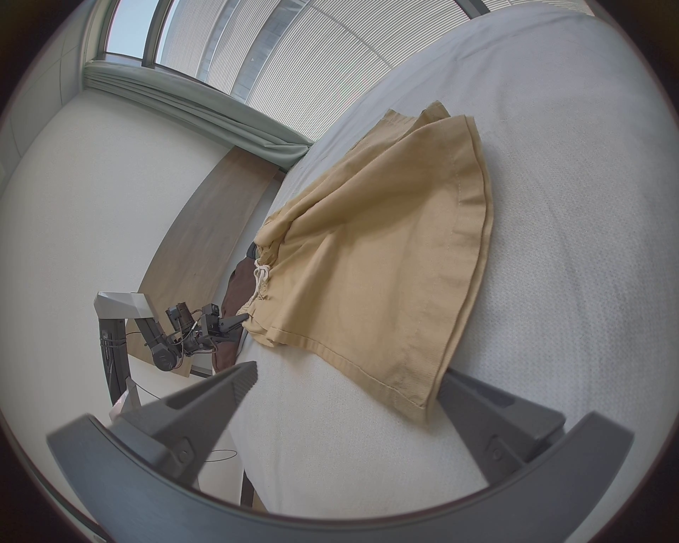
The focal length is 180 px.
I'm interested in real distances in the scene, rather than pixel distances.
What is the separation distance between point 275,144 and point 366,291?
1.294 m

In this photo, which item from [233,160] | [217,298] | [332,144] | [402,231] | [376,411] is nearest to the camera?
[376,411]

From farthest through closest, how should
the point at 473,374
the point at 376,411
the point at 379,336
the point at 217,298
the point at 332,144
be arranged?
1. the point at 217,298
2. the point at 332,144
3. the point at 379,336
4. the point at 376,411
5. the point at 473,374

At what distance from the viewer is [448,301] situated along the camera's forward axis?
94 mm

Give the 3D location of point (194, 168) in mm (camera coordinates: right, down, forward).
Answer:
(-933, -676, 899)

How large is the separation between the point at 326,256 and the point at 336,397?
0.505 feet

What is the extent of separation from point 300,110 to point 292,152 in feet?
0.976

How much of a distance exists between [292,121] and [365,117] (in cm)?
94.5

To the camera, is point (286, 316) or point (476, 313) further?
point (286, 316)

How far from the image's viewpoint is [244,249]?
0.995 metres

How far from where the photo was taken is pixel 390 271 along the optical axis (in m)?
0.150

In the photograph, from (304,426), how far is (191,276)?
999 millimetres

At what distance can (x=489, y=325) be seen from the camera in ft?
0.243

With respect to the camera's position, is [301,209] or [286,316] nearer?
[286,316]

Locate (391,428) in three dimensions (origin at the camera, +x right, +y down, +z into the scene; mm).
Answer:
(33, 94, 87)

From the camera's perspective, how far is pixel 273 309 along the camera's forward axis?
0.315 metres

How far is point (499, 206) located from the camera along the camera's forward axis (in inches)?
3.54

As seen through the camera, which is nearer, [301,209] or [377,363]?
[377,363]

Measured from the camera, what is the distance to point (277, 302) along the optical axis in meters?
0.320

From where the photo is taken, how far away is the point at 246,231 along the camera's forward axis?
1026 mm

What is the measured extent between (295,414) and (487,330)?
0.617 ft

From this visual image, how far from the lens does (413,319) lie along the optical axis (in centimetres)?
10.9

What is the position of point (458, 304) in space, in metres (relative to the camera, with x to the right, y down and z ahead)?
(0.066, 0.018, 0.088)
